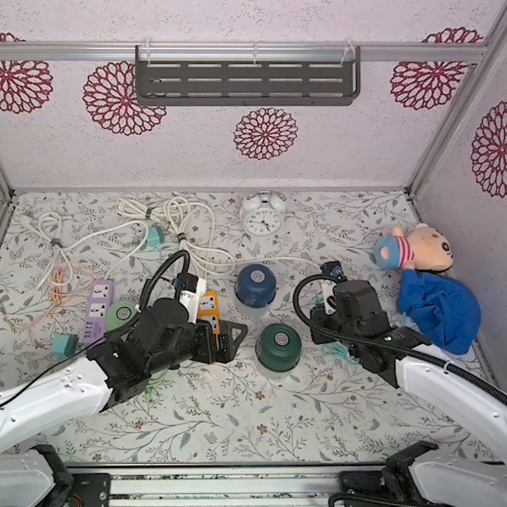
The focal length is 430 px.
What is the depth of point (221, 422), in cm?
84.1
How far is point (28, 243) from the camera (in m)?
1.13
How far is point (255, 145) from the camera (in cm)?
118.5
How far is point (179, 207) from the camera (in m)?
1.16
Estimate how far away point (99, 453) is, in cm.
80.5
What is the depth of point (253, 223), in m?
1.09
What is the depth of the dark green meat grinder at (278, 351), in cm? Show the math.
Endpoints: (255, 351), (301, 351)
Real size ~ 8.7 cm
Size in the image = 301 - 255 = 46 px
Distance from the camera = focal length * real size / size in the image = 430 * 8.7 / 46 = 81.3 cm
